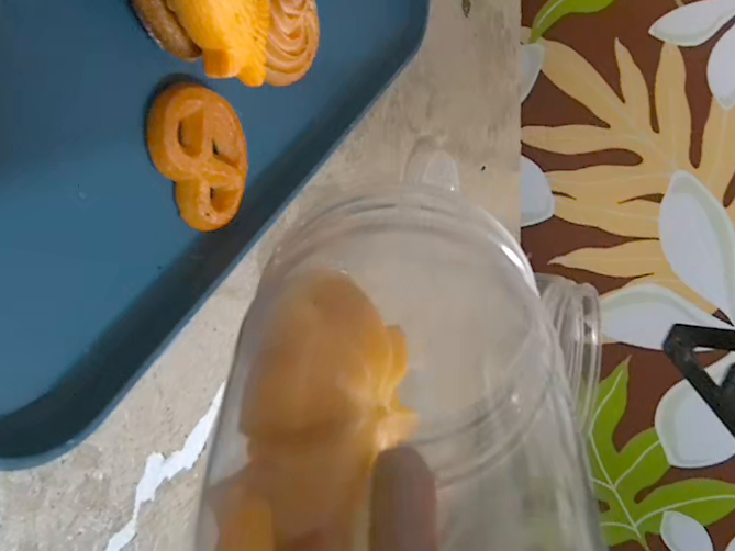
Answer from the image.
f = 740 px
Imagine wiping the image blank with a sideways stroke beginning at the left border. Does the pretzel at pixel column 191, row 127 vanish ahead of the centre point?
Yes
Suppose a robot must pull the pretzel, not push it, so it lines up with the image centre. Which side of the pretzel should the gripper hold, left or right?
Right
